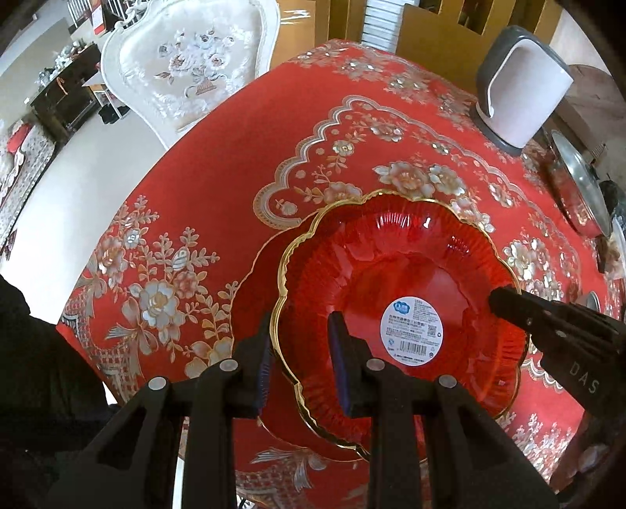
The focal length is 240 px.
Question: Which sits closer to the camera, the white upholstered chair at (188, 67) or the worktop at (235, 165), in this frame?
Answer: The worktop is nearer the lens.

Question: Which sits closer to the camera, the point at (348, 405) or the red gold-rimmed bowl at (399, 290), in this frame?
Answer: The point at (348, 405) is nearer the lens.

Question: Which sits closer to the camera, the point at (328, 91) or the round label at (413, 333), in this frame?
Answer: The round label at (413, 333) is nearer the lens.

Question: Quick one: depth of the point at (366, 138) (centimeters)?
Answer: Close to 28.6 centimeters.

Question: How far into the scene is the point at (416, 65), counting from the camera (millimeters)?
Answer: Around 397 millimeters.

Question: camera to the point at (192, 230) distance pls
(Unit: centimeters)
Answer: 24.1 centimeters.

